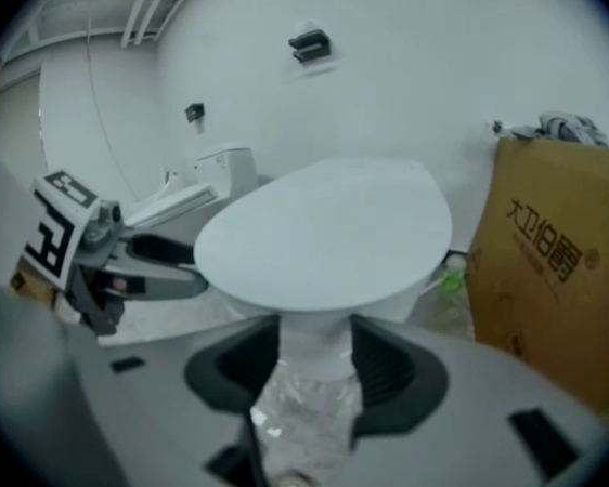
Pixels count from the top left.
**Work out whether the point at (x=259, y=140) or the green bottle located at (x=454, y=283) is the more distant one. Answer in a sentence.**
I'd go with the point at (x=259, y=140).

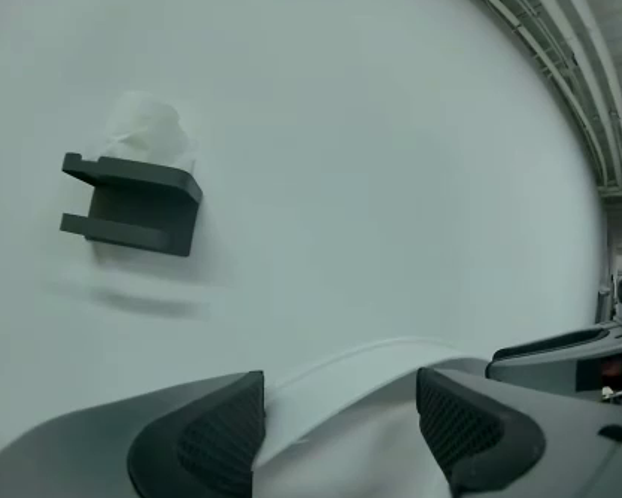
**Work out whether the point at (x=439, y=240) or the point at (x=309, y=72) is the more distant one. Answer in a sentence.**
I'd go with the point at (x=439, y=240).

